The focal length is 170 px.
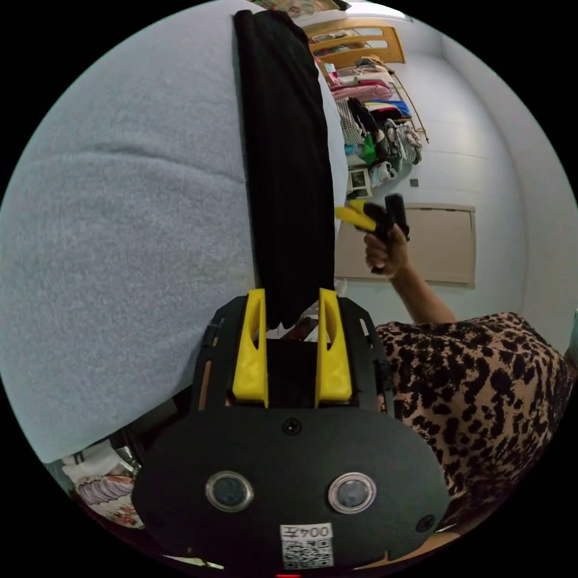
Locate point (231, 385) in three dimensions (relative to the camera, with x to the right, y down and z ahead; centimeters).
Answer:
(-2.6, 3.9, 6.4)

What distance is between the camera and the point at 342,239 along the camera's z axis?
2165mm

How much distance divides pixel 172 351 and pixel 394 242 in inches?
15.36

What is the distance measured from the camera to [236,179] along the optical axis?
143 mm

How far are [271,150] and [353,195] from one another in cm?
201.0

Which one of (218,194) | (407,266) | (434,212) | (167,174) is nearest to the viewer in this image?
(167,174)

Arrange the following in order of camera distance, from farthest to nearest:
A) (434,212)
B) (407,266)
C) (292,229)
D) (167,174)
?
(434,212)
(407,266)
(292,229)
(167,174)

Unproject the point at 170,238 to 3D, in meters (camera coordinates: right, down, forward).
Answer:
(-0.087, -0.040, 0.099)

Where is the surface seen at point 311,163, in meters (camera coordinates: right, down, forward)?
(0.035, -0.225, 0.238)

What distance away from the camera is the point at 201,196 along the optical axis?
4.52 inches

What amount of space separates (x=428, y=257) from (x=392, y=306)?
0.751 m

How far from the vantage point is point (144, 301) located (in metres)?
0.086

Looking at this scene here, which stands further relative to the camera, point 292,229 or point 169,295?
point 292,229

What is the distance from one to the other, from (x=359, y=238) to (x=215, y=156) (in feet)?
7.278

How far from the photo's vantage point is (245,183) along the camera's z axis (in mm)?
155

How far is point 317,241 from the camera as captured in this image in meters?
0.276

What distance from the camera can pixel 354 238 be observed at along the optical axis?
2062 mm

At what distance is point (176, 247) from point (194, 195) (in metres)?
0.046

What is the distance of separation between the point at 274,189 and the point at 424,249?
220.4 centimetres

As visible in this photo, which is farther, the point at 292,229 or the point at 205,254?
the point at 292,229

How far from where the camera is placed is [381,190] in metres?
1.772

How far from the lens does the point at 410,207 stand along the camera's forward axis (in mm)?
1611

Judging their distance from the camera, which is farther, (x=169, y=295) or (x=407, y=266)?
(x=407, y=266)
